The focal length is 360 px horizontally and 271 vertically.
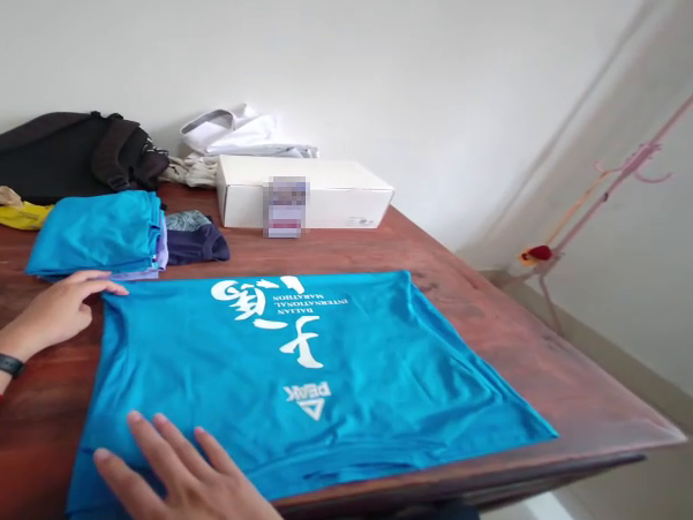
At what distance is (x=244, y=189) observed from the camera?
24.72 inches

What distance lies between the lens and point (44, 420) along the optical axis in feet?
1.05

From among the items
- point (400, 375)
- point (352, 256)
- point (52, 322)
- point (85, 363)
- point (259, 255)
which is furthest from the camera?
point (352, 256)

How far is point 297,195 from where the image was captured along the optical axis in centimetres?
65.9

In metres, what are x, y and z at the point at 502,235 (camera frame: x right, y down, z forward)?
(0.700, -0.169, 1.881)

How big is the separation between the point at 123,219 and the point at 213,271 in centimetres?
18.7

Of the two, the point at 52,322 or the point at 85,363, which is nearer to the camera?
the point at 52,322

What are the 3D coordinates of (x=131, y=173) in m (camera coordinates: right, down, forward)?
(-0.416, -0.219, 0.602)

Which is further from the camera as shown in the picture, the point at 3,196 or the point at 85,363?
the point at 3,196

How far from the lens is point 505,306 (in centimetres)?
68.2

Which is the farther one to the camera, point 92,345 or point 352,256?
point 352,256

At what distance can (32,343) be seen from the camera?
12.64 inches

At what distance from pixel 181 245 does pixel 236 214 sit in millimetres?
143

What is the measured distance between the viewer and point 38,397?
0.33 metres

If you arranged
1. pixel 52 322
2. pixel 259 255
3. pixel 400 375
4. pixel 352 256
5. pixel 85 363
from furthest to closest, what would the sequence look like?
pixel 352 256 > pixel 259 255 > pixel 400 375 > pixel 85 363 > pixel 52 322

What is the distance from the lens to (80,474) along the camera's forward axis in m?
0.30

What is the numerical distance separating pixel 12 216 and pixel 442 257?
0.82 meters

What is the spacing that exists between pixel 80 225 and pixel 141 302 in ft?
0.65

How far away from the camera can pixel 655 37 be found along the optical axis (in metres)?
1.20

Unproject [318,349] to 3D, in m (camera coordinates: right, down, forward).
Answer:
(-0.040, 0.144, 0.476)

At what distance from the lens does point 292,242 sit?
690 millimetres

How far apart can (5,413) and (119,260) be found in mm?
240

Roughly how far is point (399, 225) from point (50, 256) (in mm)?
705
